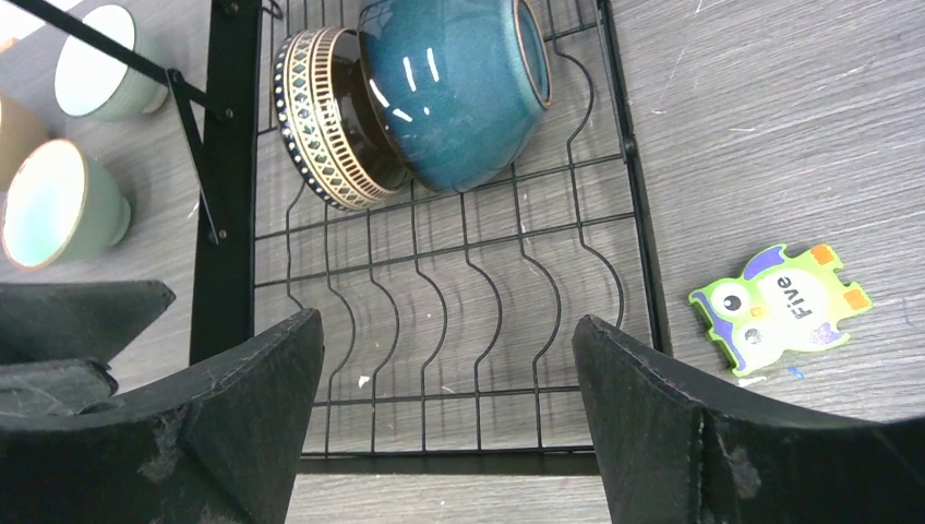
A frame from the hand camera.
Operator: How far does the hand have to reach forward to get level with the brown patterned ceramic bowl located at (333, 120)?
Robot: 0.134 metres
Operator: From the wrist camera, does the brown patterned ceramic bowl located at (333, 120) show up left or right of the gripper?
Robot: left
